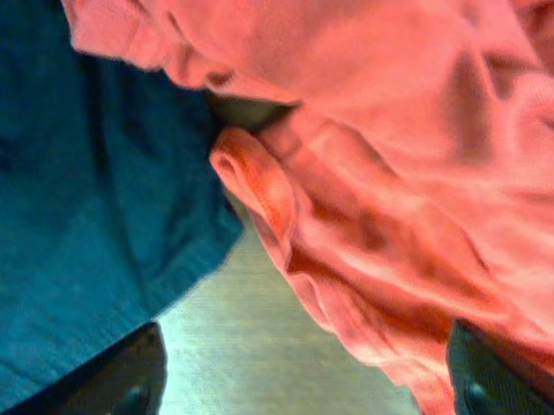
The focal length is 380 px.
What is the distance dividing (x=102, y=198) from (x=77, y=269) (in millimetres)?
35

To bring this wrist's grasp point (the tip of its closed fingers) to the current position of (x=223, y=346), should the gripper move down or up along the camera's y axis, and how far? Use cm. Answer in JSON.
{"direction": "down", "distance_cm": 3.5}

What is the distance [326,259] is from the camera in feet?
0.517

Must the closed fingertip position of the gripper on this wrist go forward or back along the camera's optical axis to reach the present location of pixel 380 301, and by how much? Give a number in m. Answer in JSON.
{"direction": "forward", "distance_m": 0.066}

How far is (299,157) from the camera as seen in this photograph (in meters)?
0.149

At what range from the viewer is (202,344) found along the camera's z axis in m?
0.189

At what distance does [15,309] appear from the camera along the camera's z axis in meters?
0.176

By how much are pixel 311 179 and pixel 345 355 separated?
0.298ft

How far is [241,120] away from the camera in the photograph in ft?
0.494

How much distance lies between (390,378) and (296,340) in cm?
5.0

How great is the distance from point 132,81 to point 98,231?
0.062 meters

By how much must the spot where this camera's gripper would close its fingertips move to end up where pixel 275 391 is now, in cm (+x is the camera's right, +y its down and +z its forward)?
(-0.8, 6.0, 9.5)

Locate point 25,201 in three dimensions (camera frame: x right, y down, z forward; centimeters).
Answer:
(-10.1, -0.3, 16.0)

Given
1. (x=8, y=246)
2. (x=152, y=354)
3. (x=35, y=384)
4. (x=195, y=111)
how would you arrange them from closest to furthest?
1. (x=152, y=354)
2. (x=195, y=111)
3. (x=8, y=246)
4. (x=35, y=384)

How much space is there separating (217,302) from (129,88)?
0.332 feet

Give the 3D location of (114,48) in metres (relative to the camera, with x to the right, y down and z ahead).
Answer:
(-0.051, -0.050, 0.122)

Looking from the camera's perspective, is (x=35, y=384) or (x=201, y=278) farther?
(x=35, y=384)

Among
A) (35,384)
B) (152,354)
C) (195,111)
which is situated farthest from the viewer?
(35,384)

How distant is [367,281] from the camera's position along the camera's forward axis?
159 mm

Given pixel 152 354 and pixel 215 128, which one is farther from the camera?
pixel 215 128

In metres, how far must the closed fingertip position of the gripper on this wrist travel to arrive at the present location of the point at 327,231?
0.062

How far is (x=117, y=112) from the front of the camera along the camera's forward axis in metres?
0.146

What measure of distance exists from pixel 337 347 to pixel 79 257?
0.403 feet

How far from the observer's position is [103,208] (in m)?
0.157

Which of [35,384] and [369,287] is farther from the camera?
[35,384]

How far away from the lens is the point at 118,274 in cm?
16.7

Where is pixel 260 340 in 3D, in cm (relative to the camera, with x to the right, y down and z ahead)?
(-0.8, 6.5, 18.4)
